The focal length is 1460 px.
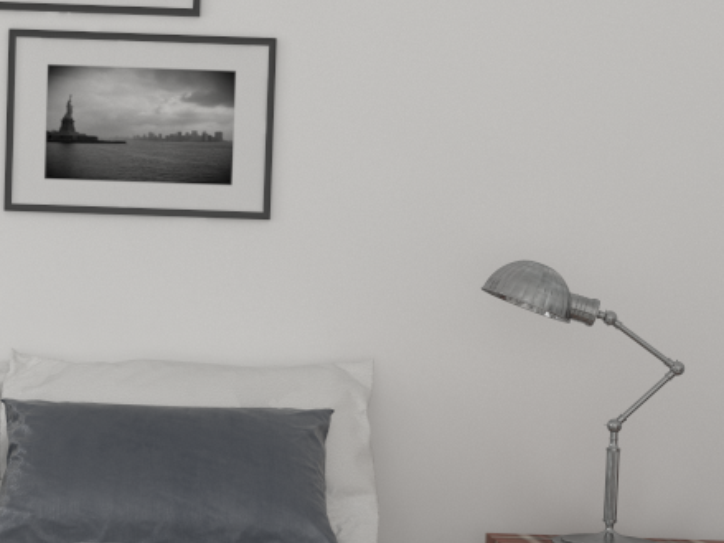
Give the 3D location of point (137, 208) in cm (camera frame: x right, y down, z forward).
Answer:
(-61, -17, 394)

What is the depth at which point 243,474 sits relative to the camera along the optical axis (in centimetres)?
333

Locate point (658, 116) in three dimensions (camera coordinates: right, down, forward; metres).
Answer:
(0.80, -0.41, 4.13)

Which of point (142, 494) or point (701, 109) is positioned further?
point (701, 109)

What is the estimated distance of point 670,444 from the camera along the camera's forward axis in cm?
411

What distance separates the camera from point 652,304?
4113 mm

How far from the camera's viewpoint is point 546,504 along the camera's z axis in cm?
406

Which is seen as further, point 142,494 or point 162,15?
point 162,15

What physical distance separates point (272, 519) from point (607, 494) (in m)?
0.84

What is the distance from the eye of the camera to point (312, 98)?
13.2ft

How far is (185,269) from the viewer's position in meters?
3.96

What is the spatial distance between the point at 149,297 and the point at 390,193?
71 cm

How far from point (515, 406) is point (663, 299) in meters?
0.50

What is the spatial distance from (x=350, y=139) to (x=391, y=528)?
1068mm

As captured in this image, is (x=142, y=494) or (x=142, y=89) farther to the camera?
(x=142, y=89)

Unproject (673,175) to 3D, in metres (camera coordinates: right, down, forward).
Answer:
(0.84, -0.25, 4.13)

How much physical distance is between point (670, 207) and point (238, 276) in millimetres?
1191

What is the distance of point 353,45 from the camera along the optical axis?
4.04 meters

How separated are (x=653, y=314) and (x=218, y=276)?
47.0 inches

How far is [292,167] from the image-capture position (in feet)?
13.1

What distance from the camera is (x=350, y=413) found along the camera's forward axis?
378 cm
